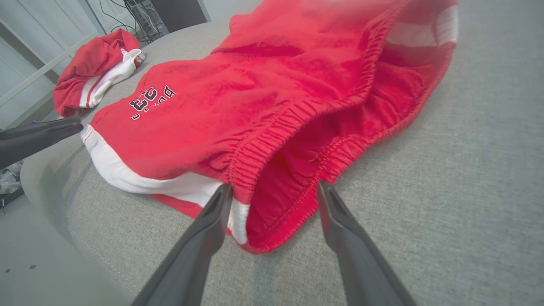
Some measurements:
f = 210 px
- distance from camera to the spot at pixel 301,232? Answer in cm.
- Approx. 12.1 cm
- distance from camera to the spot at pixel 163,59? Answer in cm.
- Approx. 34.0 cm
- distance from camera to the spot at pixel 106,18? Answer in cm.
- Approx. 118.3 cm
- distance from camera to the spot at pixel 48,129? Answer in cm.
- Approx. 22.8 cm
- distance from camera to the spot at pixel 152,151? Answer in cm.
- Approx. 18.9 cm
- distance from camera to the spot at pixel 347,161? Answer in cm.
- Approx. 11.8 cm
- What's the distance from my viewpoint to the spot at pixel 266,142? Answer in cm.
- Approx. 10.1 cm
